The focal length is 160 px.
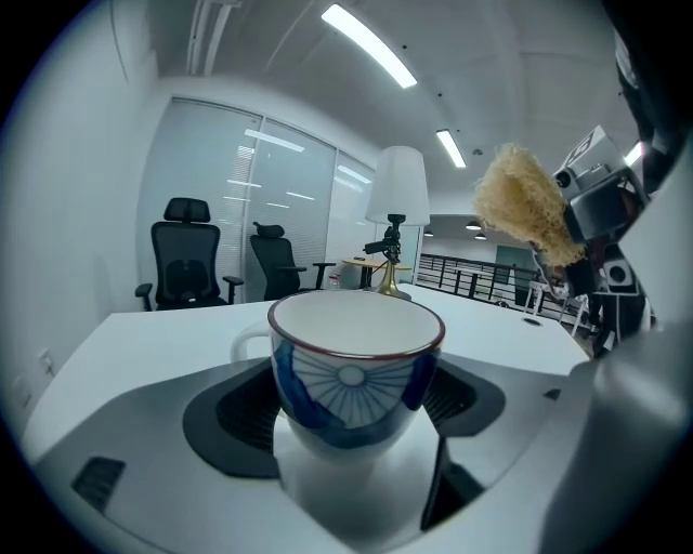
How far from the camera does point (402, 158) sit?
0.310 metres

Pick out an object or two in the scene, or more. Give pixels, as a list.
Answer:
- cup (354, 368)
- tuft (527, 206)

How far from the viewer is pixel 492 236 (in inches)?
150.08

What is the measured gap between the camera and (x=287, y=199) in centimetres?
178.2

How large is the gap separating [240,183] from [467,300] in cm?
209.8

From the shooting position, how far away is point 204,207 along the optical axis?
94.3 cm

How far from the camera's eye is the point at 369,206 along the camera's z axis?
359 millimetres

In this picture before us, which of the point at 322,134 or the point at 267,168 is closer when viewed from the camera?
the point at 267,168

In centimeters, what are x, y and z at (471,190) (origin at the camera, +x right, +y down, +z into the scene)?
(304.4, -210.5, 321.6)

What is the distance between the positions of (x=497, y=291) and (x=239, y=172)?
5.283 meters

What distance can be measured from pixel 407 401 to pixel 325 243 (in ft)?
7.518

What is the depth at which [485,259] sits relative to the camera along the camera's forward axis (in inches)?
158.43

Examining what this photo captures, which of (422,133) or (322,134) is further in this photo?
(422,133)

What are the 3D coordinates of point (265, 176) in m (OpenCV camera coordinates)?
(-0.928, -1.111, 1.554)

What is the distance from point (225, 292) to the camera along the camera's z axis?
1540mm

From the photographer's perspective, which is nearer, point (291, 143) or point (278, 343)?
point (278, 343)

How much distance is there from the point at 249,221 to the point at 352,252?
5.154ft

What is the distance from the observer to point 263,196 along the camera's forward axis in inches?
62.83
